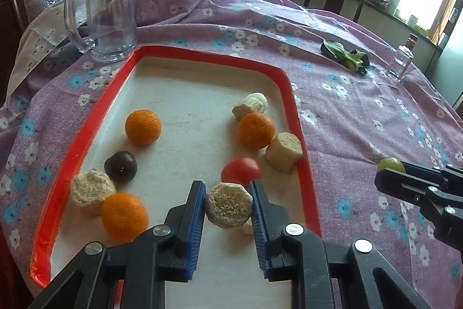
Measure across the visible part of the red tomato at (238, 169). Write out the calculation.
Physical size ≈ 3.3 cm
Endpoints: (224, 166), (261, 176)
Size in pixels = √((261 - 224)² + (176 - 166)²) = 38 px
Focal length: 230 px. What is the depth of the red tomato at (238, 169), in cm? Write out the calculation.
Distance from the camera = focal length × physical size / size in pixels = 230 × 3.3 / 38 = 20.0 cm
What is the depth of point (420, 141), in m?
0.32
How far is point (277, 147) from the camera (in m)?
0.21
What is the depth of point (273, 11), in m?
0.62
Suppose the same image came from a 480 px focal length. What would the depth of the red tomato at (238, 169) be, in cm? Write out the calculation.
Distance from the camera = focal length × physical size / size in pixels = 480 × 3.3 / 38 = 41.7 cm
